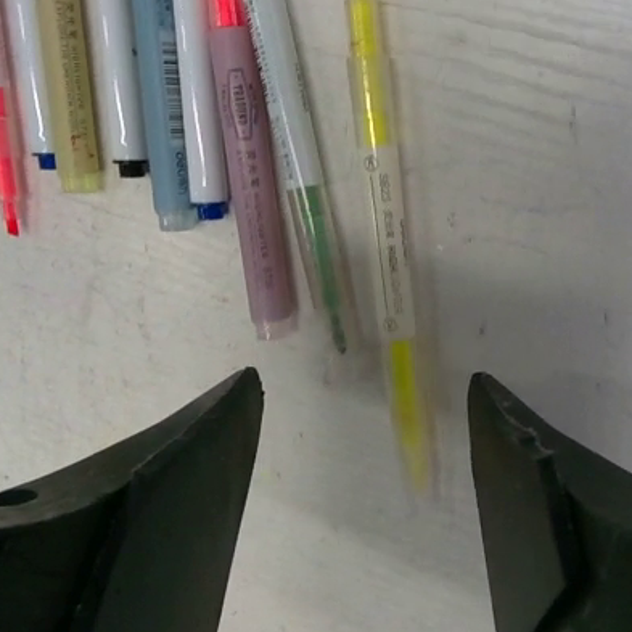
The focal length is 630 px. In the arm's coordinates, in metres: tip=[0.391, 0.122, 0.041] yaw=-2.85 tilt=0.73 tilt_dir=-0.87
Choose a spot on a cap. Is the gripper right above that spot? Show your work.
Cap: pixel (213, 211)
Where the gripper would land: (396, 359)
Error right in the picture ≈ -0.051 m
Error up in the picture ≈ 0.038 m
Picture right, in the arm's axes = (cos(yaw), sin(yaw)) = (cos(-2.85), sin(-2.85)) = (-0.958, -0.287)
Picture up, in the arm's axes = (-sin(yaw), cos(yaw)) = (0.287, -0.958)
Move = error right × picture right + error up × picture up = -0.051 × (-0.958, -0.287) + 0.038 × (0.287, -0.958) = (0.060, -0.022) m
Target = tip + move = (0.391, 0.122) + (0.060, -0.022) = (0.451, 0.100) m
Length of the move = √(0.060² + (-0.022)²) = 0.064 m
Lined up (within 0.02 m)? 0.064 ≥ 0.02, so no
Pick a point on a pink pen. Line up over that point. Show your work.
Pink pen: pixel (240, 95)
Where the gripper would land: (396, 359)
Error right in the picture ≈ -0.039 m
Error up in the picture ≈ 0.068 m
Picture right, in the arm's axes = (cos(yaw), sin(yaw)) = (cos(-2.85), sin(-2.85)) = (-0.958, -0.287)
Picture up, in the arm's axes = (-sin(yaw), cos(yaw)) = (0.287, -0.958)
Move = error right × picture right + error up × picture up = -0.039 × (-0.958, -0.287) + 0.068 × (0.287, -0.958) = (0.057, -0.054) m
Target = tip + move = (0.391, 0.122) + (0.057, -0.054) = (0.448, 0.068) m
Length of the move = √(0.057² + (-0.054)²) = 0.079 m
Already lined up (within 0.02 m)? 0.079 ≥ 0.02, so no
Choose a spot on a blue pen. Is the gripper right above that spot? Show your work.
Blue pen: pixel (166, 184)
Where the gripper would land: (396, 359)
Error right in the picture ≈ -0.063 m
Error up in the picture ≈ 0.046 m
Picture right, in the arm's axes = (cos(yaw), sin(yaw)) = (cos(-2.85), sin(-2.85)) = (-0.958, -0.287)
Picture up, in the arm's axes = (-sin(yaw), cos(yaw)) = (0.287, -0.958)
Move = error right × picture right + error up × picture up = -0.063 × (-0.958, -0.287) + 0.046 × (0.287, -0.958) = (0.074, -0.026) m
Target = tip + move = (0.391, 0.122) + (0.074, -0.026) = (0.465, 0.096) m
Length of the move = √(0.074² + (-0.026)²) = 0.078 m
Lined up (within 0.02 m)? 0.078 ≥ 0.02, so no
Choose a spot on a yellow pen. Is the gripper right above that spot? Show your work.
Yellow pen: pixel (369, 63)
Where the gripper would land: (396, 359)
Error right in the picture ≈ -0.006 m
Error up in the picture ≈ 0.075 m
Picture right, in the arm's axes = (cos(yaw), sin(yaw)) = (cos(-2.85), sin(-2.85)) = (-0.958, -0.287)
Picture up, in the arm's axes = (-sin(yaw), cos(yaw)) = (0.287, -0.958)
Move = error right × picture right + error up × picture up = -0.006 × (-0.958, -0.287) + 0.075 × (0.287, -0.958) = (0.027, -0.070) m
Target = tip + move = (0.391, 0.122) + (0.027, -0.070) = (0.418, 0.052) m
Length of the move = √(0.027² + (-0.070)²) = 0.075 m
Lined up (within 0.02 m)? 0.075 ≥ 0.02, so no
